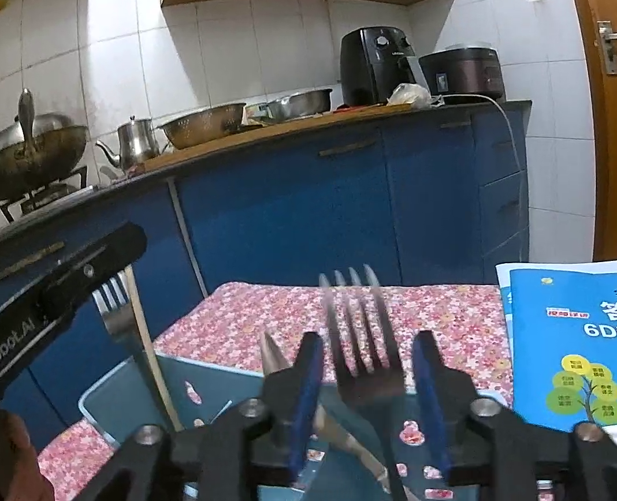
Q: Quick one: depth of the point at (110, 142)? I need it in centimetres. A rough figure will do. Just the number.
A: 89
Q: Quick one: depth of the holder seen at (226, 388)? I need it in centimetres. A rough figure will do. Just the number.
A: 17
Q: Quick one: depth of the point at (303, 279)? I need it in centimetres. A rough figure will do. Just the number.
A: 73
Q: Quick one: depth of the chopstick seen at (150, 347)? I need it in centimetres. A rough figure will do. Just the number.
A: 18
Q: Quick one: depth of the point at (397, 312)? I need it in centimetres. A rough figure will do. Just the number.
A: 36
Q: Quick one: depth of the point at (89, 269)? I need it in centimetres. A rough figure will do. Just the number.
A: 13
Q: The point at (397, 312) and the chopstick seen at (150, 347): distance? I need it in centimetres. A rough figure will do. Just the number.
A: 25
